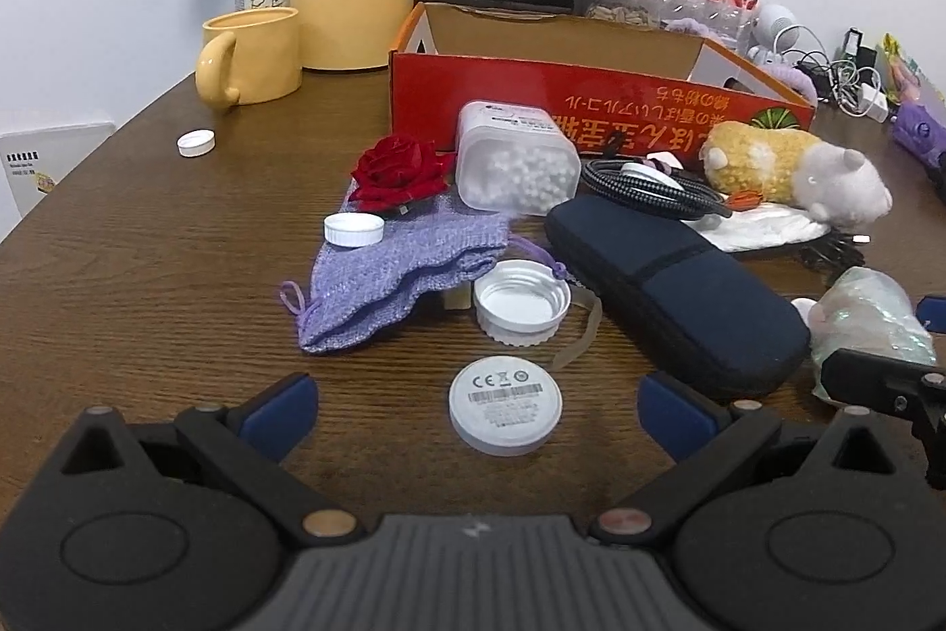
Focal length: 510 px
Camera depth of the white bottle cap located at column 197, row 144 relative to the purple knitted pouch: farther.
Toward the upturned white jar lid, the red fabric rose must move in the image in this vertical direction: down.
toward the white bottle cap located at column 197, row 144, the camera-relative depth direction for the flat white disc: farther
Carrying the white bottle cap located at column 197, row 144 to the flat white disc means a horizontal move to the right in the frame.
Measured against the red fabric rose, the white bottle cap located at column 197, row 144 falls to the left in the image.
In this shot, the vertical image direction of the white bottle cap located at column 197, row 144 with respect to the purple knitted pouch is up.
